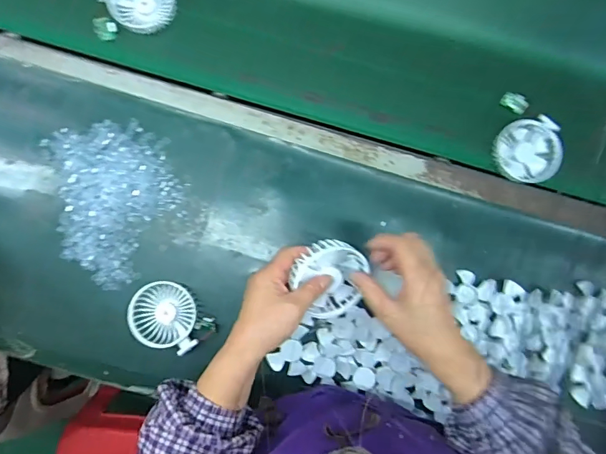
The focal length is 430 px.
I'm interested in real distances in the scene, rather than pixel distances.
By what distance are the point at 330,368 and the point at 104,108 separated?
1.655 ft

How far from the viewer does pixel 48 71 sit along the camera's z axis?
24.87 inches

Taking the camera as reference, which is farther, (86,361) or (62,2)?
(62,2)

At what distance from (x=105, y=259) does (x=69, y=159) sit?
0.516 ft

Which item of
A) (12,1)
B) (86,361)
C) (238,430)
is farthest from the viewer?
(12,1)

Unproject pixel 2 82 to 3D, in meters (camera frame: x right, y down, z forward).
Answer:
(-0.445, -0.213, 0.634)

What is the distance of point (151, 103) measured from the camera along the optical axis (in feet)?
2.057

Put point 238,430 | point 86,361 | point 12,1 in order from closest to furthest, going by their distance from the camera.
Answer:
point 238,430 < point 86,361 < point 12,1

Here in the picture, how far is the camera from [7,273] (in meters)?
0.633

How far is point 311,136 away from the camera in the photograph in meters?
0.655

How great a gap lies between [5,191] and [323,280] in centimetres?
51.2

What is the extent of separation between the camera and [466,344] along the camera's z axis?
405 millimetres

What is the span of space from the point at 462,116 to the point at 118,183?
55.9 cm

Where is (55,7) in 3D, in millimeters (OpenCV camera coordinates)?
(-436, -388, 757)

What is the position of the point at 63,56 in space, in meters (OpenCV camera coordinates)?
(-0.372, -0.264, 0.664)

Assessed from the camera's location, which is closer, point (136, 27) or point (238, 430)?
point (238, 430)

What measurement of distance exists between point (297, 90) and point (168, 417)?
614 mm

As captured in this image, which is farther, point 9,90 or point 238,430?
point 9,90

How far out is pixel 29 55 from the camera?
656 mm

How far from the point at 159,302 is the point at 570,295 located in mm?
612

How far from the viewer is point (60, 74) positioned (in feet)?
2.078

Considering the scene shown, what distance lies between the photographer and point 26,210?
2.087 ft

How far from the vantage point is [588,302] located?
640mm
